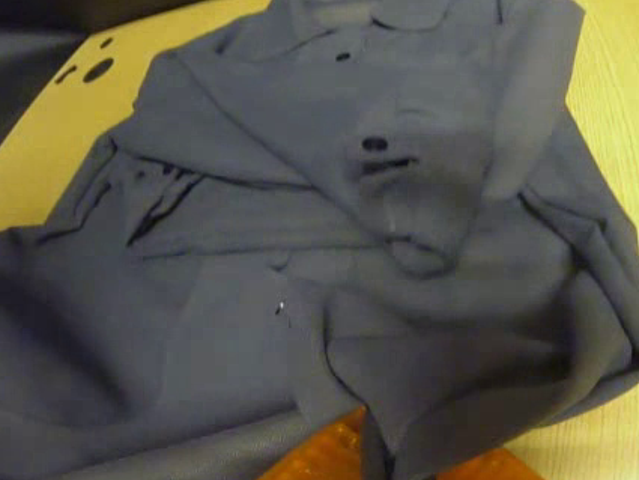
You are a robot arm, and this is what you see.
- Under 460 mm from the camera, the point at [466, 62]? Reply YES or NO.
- YES
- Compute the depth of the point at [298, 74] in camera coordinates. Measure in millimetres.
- Approximately 406 mm.
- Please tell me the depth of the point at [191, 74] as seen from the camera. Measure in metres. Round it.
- Depth: 0.43 m.
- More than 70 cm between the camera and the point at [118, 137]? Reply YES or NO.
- NO
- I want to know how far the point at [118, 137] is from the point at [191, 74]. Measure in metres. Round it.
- 0.11 m or so.
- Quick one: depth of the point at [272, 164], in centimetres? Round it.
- Looks like 33 cm.
